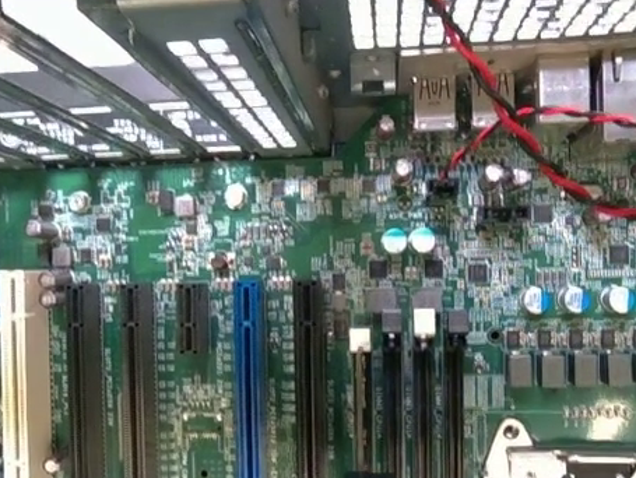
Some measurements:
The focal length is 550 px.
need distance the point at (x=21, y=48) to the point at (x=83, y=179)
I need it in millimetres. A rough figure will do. 105
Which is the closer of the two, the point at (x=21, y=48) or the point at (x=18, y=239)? point at (x=21, y=48)
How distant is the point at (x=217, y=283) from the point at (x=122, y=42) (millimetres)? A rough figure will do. 108
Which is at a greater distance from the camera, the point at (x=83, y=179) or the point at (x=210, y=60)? point at (x=83, y=179)
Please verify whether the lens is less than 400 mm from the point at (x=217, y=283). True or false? true
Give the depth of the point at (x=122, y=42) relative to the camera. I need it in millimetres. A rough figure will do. 102
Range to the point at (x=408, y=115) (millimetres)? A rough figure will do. 191
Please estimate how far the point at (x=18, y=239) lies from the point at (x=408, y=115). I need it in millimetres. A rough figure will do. 150
